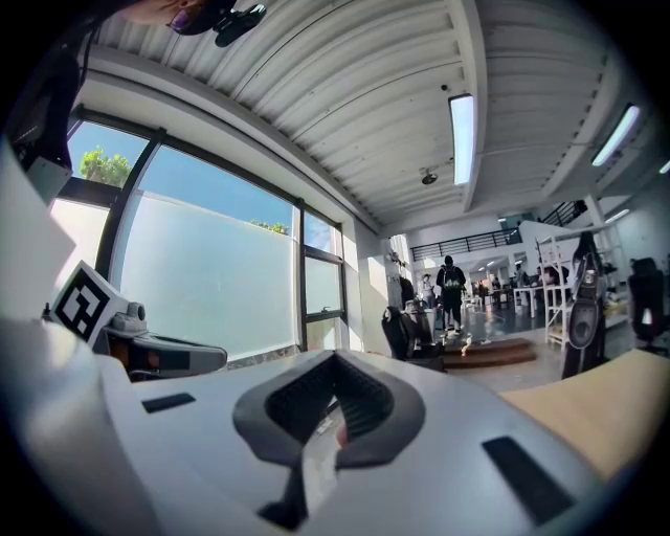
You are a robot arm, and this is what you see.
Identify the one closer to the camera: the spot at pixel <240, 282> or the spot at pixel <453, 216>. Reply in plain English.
The spot at pixel <240, 282> and the spot at pixel <453, 216> differ in depth, and the closer of them is the spot at pixel <240, 282>.
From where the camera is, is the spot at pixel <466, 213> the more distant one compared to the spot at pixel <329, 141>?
Yes.
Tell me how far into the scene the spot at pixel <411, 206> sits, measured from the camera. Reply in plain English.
From where the picture was taken, the spot at pixel <411, 206> is about 2.62 m away.
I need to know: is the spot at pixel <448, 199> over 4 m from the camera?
No.
